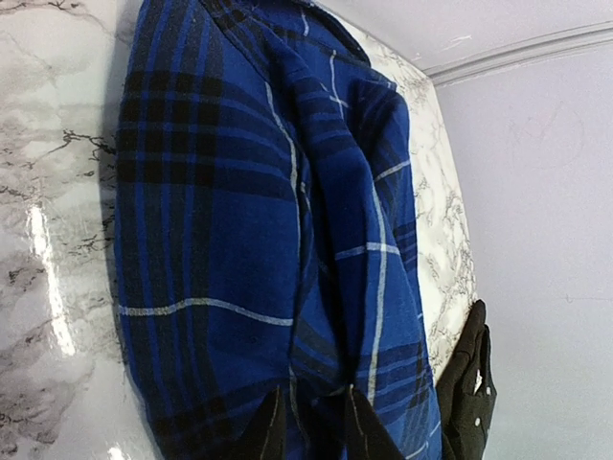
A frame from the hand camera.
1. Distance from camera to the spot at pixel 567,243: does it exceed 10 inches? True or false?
true
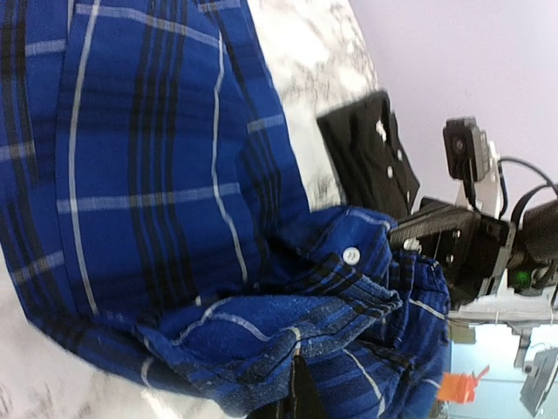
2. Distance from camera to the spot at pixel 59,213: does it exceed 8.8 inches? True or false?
false
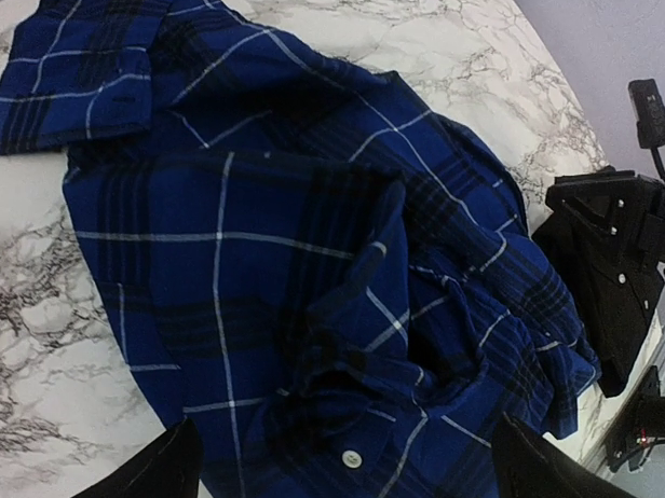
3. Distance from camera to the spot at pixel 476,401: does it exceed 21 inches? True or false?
false
